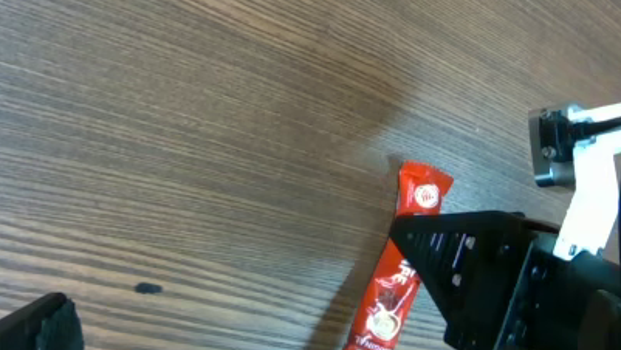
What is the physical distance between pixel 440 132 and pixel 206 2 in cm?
17.1

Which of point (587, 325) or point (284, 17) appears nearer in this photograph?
point (587, 325)

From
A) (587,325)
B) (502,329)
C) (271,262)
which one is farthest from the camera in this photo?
(271,262)

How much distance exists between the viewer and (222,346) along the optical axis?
0.28 m

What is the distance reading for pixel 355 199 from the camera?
308mm

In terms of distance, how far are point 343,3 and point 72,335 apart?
9.19 inches

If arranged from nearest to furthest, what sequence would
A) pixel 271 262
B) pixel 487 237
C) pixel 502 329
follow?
pixel 502 329 < pixel 487 237 < pixel 271 262

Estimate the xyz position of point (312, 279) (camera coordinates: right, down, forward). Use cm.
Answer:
(0.1, 6.2, 30.3)

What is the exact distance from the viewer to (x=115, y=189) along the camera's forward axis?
245 mm

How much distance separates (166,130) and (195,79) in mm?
29

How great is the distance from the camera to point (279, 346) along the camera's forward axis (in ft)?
0.99

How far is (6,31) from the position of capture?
8.43 inches

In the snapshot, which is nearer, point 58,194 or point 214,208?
point 58,194

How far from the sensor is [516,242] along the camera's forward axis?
0.739 ft

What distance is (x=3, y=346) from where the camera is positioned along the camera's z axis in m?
0.08

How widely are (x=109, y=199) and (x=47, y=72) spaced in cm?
6.4

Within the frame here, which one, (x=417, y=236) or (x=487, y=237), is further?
(x=417, y=236)

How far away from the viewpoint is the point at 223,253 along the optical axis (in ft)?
0.90

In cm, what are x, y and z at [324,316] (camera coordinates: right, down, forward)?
(0.9, 8.6, 31.2)

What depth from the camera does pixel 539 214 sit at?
0.39 m

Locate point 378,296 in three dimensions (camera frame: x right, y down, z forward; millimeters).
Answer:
(41, 72, 304)

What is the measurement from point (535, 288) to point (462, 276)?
38 mm

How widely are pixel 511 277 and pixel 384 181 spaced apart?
0.366ft
